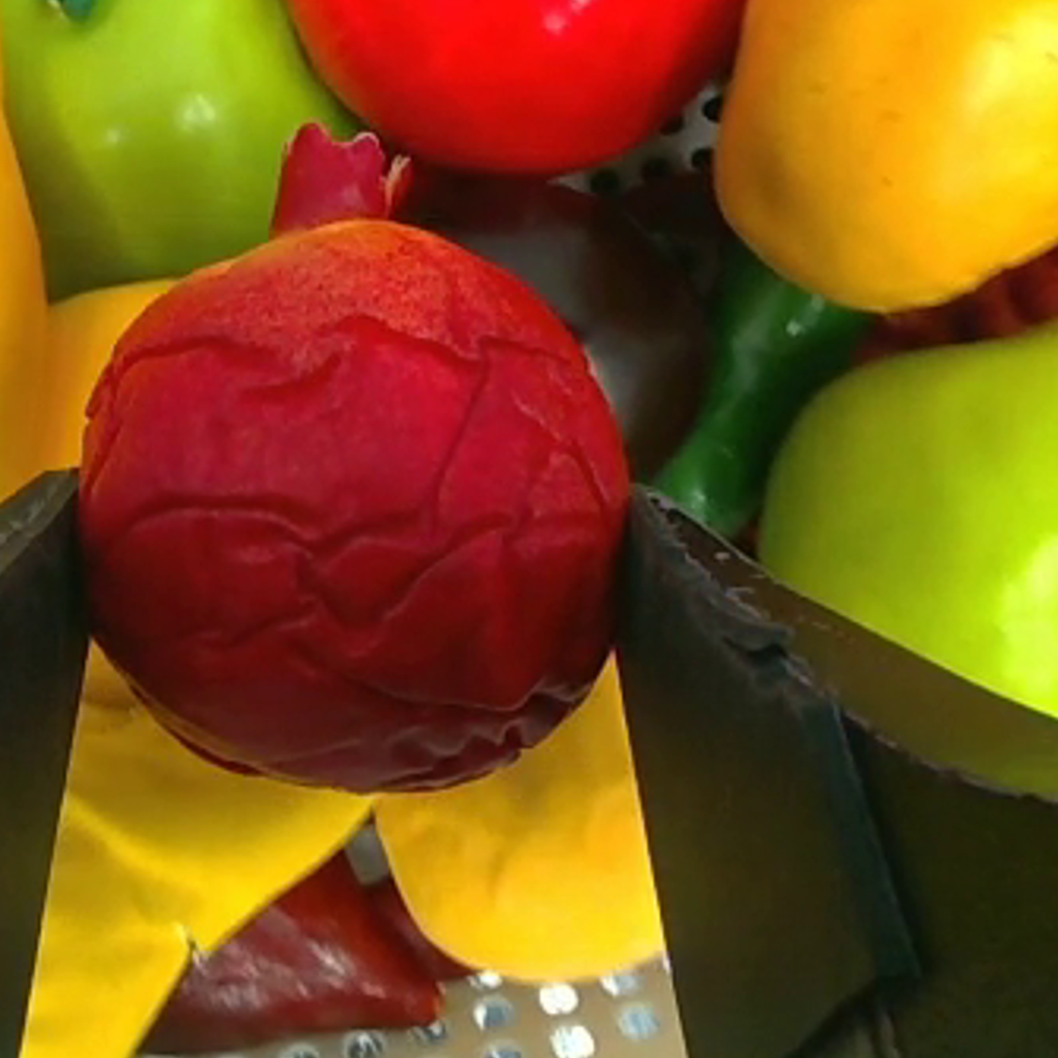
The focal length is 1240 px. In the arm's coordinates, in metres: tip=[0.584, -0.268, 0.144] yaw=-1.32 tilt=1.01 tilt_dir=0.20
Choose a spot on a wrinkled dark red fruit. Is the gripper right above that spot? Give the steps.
Wrinkled dark red fruit: pixel (355, 503)
Where the gripper would land: (358, 515)
Gap right in the image ≈ -0.003 m
Gap up in the image ≈ 0.001 m
Image right, in the arm's axes = (cos(yaw), sin(yaw)) = (cos(-1.32), sin(-1.32)) = (0.248, -0.969)
Image up, in the arm's axes = (-sin(yaw), cos(yaw)) = (0.969, 0.248)
Move = gap right × image right + gap up × image up = -0.003 × (0.248, -0.969) + 0.001 × (0.969, 0.248) = (0.000, 0.003) m
Goal = tip + move = (0.584, -0.268) + (0.000, 0.003) = (0.584, -0.265) m
Distance to move = √(0.000² + 0.003²) = 0.003 m
Lined up (within 0.02 m)? 0.003 < 0.02, so yes
